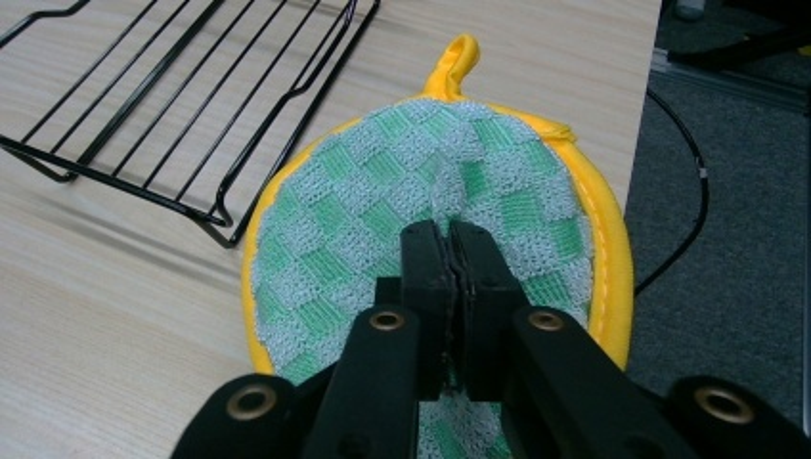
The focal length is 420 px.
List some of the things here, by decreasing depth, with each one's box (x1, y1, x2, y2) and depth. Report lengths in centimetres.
black wire rack: [0, 0, 379, 247]; 25.2 cm
green yellow pot holder: [243, 34, 633, 457]; 14.6 cm

